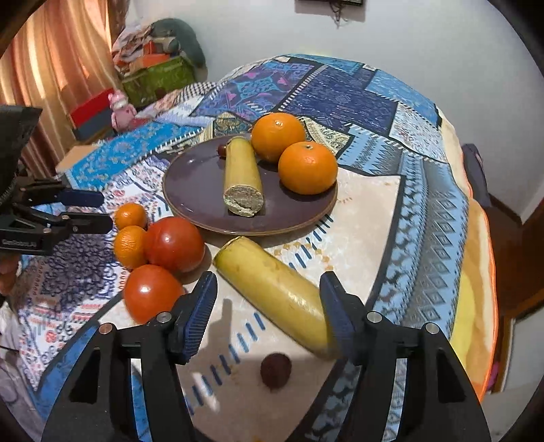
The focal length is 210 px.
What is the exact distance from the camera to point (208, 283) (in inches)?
4.04

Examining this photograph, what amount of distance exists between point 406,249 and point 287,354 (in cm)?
12.6

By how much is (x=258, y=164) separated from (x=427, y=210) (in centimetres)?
20.1

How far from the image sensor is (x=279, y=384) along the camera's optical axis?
4.12 inches

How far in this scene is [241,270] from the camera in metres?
0.133

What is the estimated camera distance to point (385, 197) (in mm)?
187

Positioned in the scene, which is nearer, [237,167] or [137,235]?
[137,235]

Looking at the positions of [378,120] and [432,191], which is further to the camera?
[378,120]

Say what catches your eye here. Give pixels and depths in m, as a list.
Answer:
- small dark fruit (275, 370): 0.110 m
- loose banana (272, 289): 0.123 m

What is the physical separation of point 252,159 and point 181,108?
1.175 ft

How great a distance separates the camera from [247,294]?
13.1 cm

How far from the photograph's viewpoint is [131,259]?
148 millimetres

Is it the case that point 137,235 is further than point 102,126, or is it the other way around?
point 102,126

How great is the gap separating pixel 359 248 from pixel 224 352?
0.134 m

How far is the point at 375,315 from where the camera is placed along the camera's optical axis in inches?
2.84

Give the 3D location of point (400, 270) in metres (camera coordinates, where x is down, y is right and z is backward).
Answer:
(0.036, 0.107, -0.141)

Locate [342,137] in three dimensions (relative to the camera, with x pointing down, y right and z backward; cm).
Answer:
(-14.3, 12.3, -30.3)

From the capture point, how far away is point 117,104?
26.38 inches
